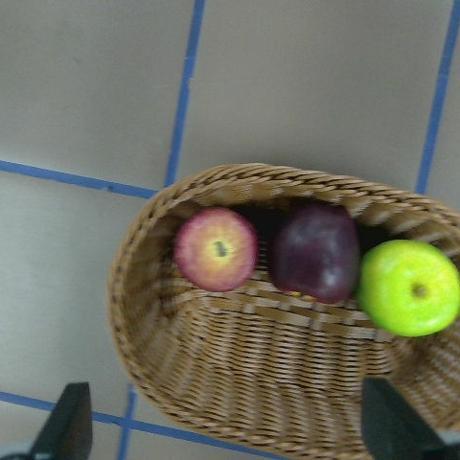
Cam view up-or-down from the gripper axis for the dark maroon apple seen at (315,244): up
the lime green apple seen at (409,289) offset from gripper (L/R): 15.9cm right
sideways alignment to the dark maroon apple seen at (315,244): 8.5cm right
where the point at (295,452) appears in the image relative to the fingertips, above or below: below
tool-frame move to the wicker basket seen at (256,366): 4.9cm right, 10.0cm down, 26.1cm forward
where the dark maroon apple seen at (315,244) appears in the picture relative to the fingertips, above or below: above
